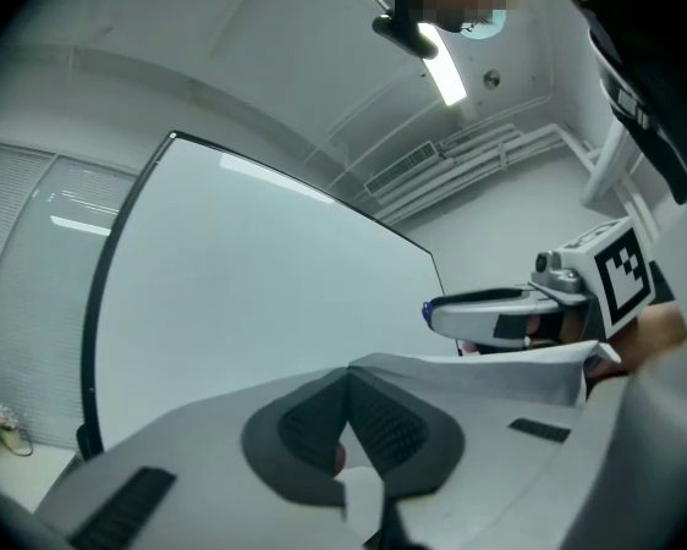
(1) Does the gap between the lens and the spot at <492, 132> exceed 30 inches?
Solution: yes
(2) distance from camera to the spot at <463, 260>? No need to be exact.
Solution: 82 inches
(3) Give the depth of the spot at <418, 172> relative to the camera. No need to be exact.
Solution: 76 inches
